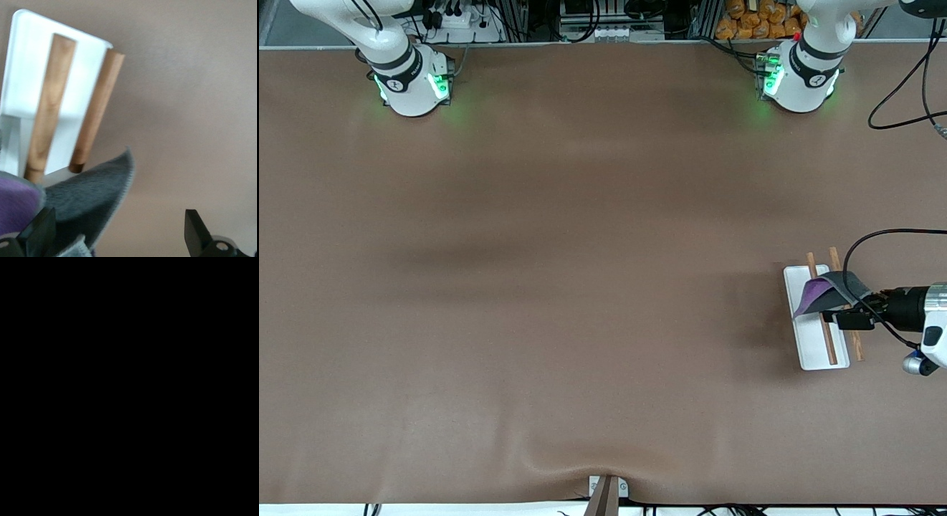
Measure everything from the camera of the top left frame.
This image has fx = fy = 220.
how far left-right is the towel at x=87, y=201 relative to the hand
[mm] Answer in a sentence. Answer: The side-to-side move that centers the gripper on the towel at x=87, y=201 is 35 mm left.
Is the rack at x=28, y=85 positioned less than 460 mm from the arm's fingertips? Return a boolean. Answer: true
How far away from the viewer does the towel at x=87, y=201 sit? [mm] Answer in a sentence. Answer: The depth of the towel at x=87, y=201 is 210 mm.
